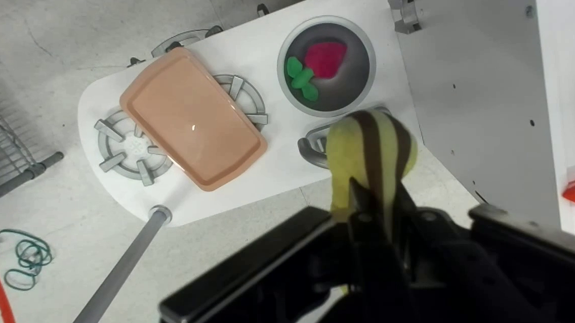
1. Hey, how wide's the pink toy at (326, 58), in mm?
Approximately 61 millimetres
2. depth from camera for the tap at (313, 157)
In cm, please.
Approximately 51.8 centimetres
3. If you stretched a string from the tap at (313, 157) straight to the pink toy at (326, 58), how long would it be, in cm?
Approximately 20.8 centimetres
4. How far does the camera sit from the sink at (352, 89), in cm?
Approximately 64.5 centimetres
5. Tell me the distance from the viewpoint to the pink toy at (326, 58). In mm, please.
Approximately 633 millimetres
